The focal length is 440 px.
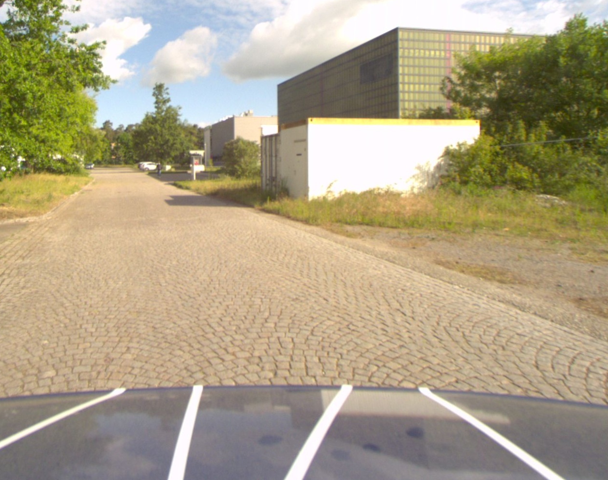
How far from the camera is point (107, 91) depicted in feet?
38.6

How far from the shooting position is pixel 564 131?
17914 millimetres

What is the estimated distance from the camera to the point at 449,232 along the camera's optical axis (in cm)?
1045

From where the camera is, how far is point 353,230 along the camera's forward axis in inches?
423

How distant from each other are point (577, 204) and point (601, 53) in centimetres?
731

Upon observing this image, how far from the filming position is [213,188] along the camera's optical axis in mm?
20557

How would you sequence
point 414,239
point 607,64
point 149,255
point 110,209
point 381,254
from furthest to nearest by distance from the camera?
point 607,64
point 110,209
point 414,239
point 381,254
point 149,255

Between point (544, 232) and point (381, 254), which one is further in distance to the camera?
point (544, 232)

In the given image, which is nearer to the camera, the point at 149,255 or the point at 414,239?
the point at 149,255

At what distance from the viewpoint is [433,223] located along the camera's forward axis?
36.1 ft

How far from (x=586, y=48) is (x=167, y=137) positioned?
175 ft

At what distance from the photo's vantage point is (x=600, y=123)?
63.1 feet

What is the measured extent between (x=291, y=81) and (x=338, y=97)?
10.8 m

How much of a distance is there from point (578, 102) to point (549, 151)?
2.99 m

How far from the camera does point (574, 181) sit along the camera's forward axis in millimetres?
15507

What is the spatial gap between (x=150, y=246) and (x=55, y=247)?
2.01m

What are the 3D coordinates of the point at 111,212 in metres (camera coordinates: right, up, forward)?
(-6.41, 0.79, 13.65)

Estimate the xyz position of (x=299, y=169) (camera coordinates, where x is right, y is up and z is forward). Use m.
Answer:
(-0.26, 2.29, 14.55)

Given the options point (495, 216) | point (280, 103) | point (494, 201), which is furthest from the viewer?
point (280, 103)

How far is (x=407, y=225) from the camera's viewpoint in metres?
10.9

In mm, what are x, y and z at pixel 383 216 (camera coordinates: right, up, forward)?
(1761, 633, 11545)

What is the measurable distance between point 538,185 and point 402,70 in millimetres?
18245

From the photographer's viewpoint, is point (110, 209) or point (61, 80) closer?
point (61, 80)
